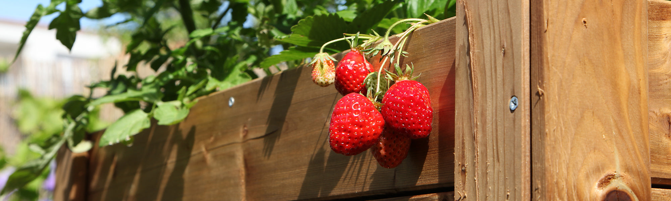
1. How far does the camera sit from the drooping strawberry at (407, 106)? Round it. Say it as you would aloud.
thirty-five centimetres
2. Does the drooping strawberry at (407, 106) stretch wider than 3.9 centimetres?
no
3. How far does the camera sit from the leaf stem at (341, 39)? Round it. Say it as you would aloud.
forty-three centimetres
